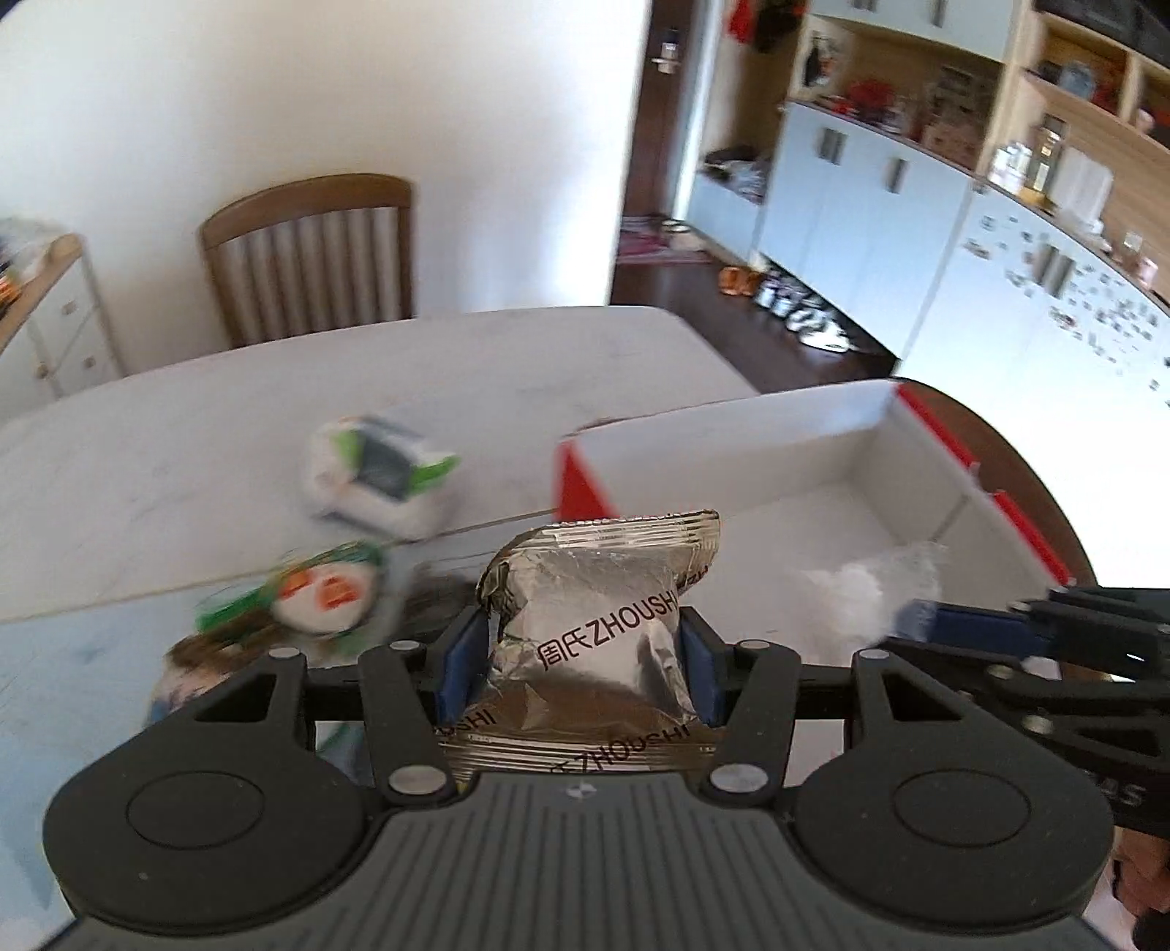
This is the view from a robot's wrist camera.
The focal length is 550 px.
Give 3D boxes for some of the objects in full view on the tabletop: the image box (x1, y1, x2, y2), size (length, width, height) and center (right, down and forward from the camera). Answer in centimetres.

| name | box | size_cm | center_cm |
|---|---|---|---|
| white green snack package | [305, 416, 459, 541] | [10.5, 5.1, 6.1] | [-14.0, 0.2, 35.2] |

